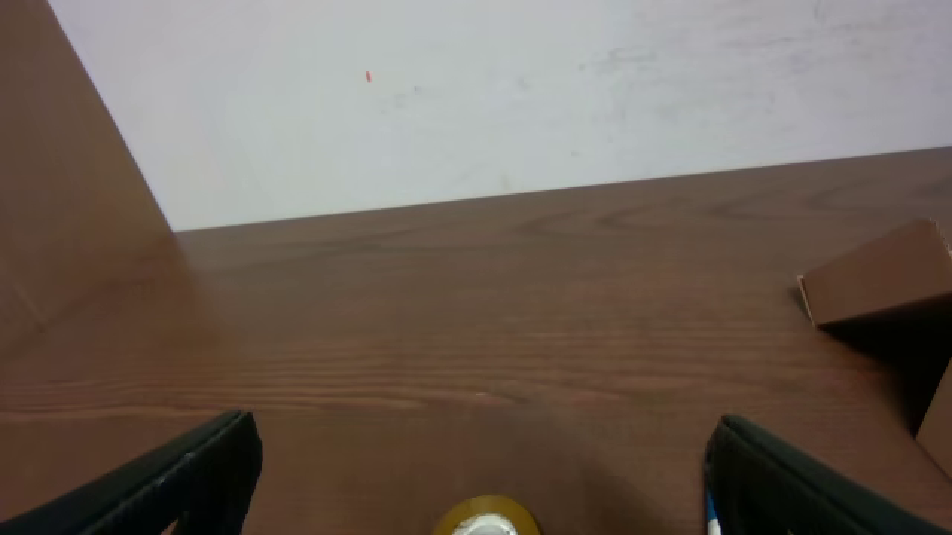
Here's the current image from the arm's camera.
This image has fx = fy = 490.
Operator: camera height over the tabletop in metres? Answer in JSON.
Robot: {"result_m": 0.246}
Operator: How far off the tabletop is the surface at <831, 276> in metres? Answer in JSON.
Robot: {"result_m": 0.043}
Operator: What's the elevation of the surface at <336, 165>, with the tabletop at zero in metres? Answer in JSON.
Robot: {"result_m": 0.067}
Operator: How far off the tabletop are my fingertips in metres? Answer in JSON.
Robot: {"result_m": 0.169}
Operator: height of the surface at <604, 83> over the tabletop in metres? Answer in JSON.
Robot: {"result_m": 0.122}
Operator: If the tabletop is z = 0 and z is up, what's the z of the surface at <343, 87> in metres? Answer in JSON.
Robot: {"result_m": 0.160}
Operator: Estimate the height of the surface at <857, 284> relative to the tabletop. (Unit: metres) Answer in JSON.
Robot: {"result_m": 0.055}
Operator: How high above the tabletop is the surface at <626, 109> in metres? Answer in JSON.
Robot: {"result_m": 0.090}
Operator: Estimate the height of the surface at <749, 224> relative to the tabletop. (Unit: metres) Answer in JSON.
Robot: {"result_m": 0.000}
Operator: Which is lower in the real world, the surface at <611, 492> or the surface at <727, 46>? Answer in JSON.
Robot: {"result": "surface at <611, 492>"}
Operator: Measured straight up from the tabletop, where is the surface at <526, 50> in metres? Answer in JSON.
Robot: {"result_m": 0.169}
